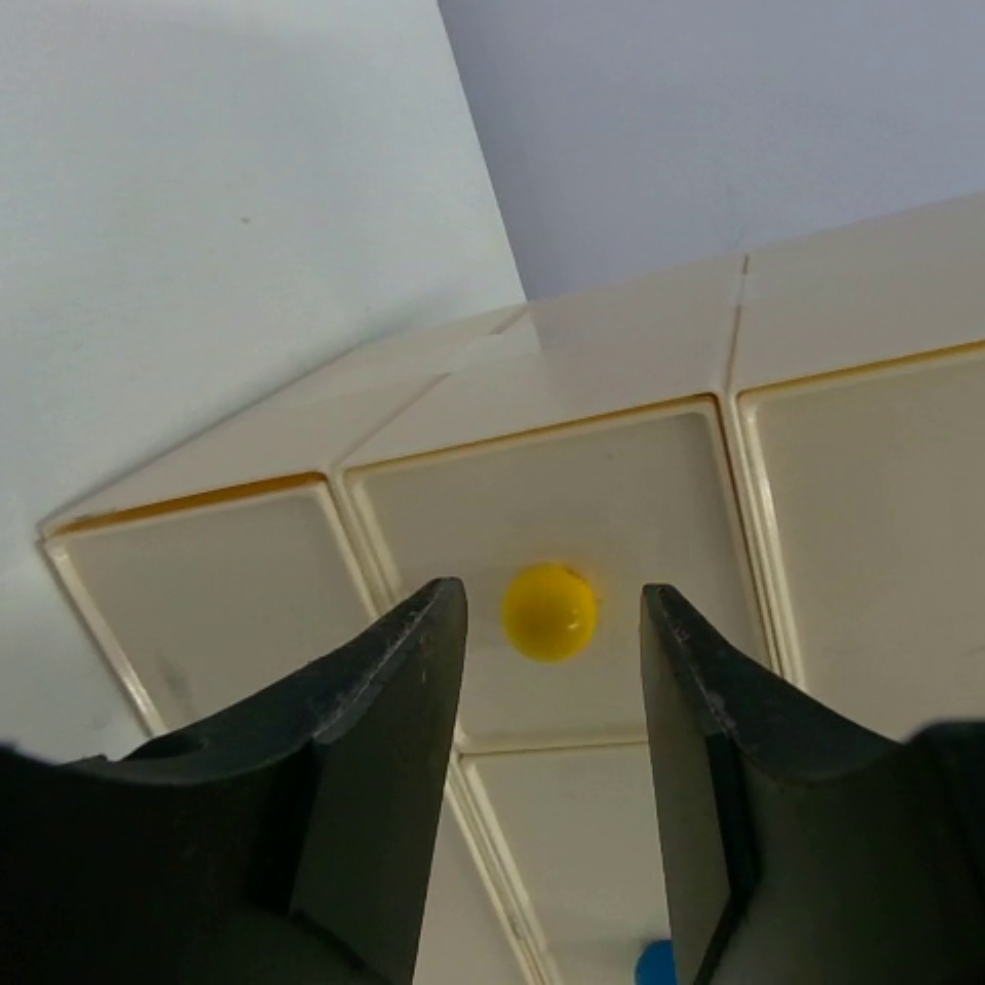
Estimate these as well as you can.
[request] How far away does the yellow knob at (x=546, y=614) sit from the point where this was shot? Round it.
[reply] 0.16 m
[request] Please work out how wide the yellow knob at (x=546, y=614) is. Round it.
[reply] 0.02 m
